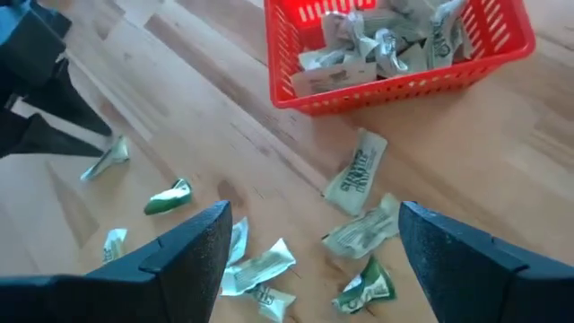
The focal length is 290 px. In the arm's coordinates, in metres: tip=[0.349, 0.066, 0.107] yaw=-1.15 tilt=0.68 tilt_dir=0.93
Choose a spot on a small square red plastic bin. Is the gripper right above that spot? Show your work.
Small square red plastic bin: pixel (495, 18)
Where the gripper would land: (363, 219)
Error right in the picture ≈ 0.091 m
Error up in the picture ≈ 0.121 m
Picture right, in the arm's axes = (cos(yaw), sin(yaw)) = (cos(-1.15), sin(-1.15)) = (0.408, -0.913)
Picture up, in the arm's axes = (-sin(yaw), cos(yaw)) = (0.913, 0.408)
Move = error right × picture right + error up × picture up = 0.091 × (0.408, -0.913) + 0.121 × (0.913, 0.408) = (0.148, -0.034) m
New position = tip + move = (0.349, 0.066) + (0.148, -0.034) = (0.497, 0.032) m
Length of the move = √(0.148² + (-0.034)²) = 0.152 m
Lined up (within 0.02 m)? 0.152 ≥ 0.02, so no
